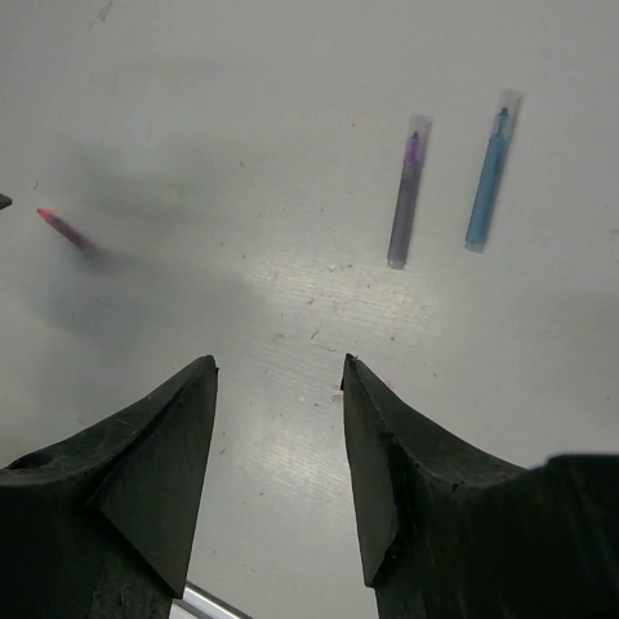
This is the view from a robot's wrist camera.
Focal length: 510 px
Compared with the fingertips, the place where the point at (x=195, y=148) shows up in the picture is higher.
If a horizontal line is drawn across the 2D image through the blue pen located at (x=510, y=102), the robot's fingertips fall below it.
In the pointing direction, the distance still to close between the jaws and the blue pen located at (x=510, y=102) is 0.272m.
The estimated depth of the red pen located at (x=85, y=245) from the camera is 0.532m.
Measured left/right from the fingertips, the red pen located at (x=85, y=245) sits 0.218m to the left.
